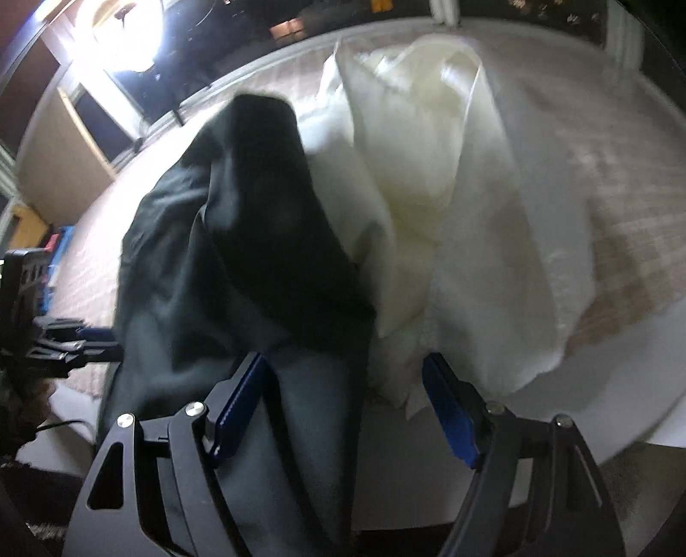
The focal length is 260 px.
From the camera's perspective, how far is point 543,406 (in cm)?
11.3

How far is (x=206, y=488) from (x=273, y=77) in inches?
24.49

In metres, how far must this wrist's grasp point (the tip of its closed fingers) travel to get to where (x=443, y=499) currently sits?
0.107

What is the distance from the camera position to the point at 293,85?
359 mm

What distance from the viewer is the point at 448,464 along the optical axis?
0.384ft

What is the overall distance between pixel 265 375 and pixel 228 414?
1.42 inches

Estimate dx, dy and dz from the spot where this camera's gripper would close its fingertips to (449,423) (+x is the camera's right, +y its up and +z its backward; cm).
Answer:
(3.6, -1.2, 5.0)

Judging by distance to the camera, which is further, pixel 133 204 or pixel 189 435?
pixel 133 204

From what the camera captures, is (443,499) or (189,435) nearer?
(189,435)

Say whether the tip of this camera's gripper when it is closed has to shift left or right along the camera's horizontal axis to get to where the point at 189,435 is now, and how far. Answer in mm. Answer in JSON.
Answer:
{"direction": "left", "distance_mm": 44}

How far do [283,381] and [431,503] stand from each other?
0.378 feet

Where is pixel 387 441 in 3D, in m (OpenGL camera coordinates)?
(0.026, -0.090, -0.132)

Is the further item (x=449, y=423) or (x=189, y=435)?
(x=449, y=423)

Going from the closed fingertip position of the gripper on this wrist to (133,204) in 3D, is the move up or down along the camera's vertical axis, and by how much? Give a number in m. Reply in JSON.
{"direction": "up", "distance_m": 0.195}

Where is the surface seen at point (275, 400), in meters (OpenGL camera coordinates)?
(-0.030, -0.051, -0.107)

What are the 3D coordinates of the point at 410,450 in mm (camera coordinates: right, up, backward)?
(39, -94, -127)

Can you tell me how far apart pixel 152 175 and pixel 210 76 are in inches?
12.56

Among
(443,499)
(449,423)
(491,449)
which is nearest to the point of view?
(491,449)

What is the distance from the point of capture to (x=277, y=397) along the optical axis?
108 mm

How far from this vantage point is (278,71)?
1.406ft

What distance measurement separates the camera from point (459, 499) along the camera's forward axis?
10.5cm

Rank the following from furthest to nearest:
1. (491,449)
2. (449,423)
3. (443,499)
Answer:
(443,499) > (449,423) > (491,449)

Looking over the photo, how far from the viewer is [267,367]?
4.35 inches

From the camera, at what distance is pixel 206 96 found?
48.3 cm

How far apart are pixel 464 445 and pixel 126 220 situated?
55.3cm

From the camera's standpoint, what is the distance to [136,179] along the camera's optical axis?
0.433 m

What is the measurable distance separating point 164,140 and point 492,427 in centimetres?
76.1
